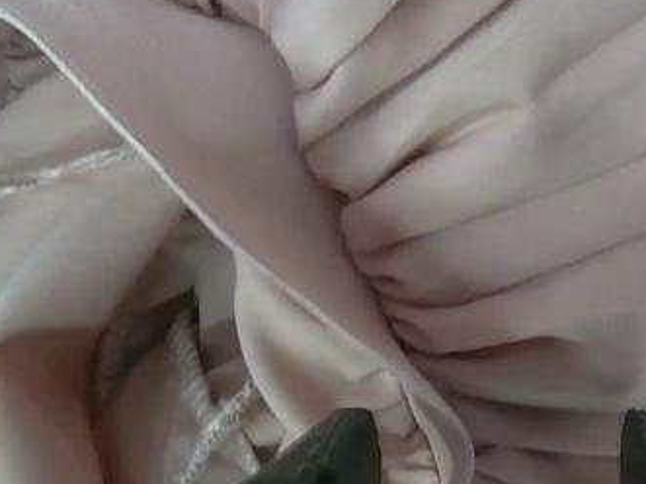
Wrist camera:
Question: how far away is the spot at 596,131 from the camera in this shot
Answer: 13.3 centimetres

Question: From the camera, how far is the spot at 139,408?
Answer: 18.2 centimetres

Question: Please compare the spot at 170,338 and the spot at 508,203 and say which is nearer to the camera.
Answer: the spot at 508,203

Question: From the camera's point of view, which is nearer: the spot at 45,182 or the spot at 426,192?
Answer: the spot at 426,192

